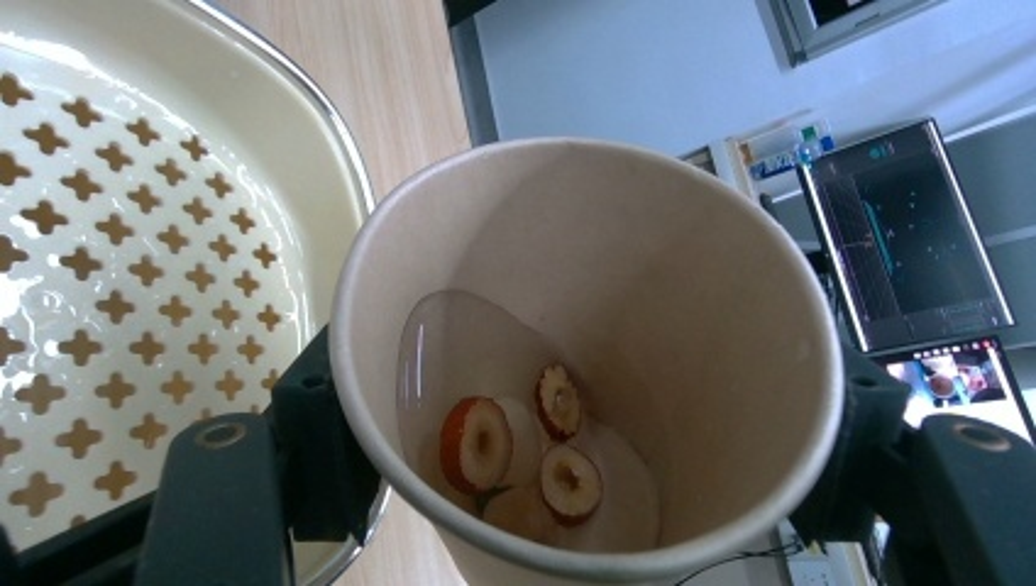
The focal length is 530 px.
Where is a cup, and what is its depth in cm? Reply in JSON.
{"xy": [682, 282], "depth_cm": 10.3}
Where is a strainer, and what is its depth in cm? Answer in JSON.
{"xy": [111, 245], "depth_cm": 12.0}
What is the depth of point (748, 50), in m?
1.295
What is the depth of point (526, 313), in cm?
13.2
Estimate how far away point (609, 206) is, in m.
0.104
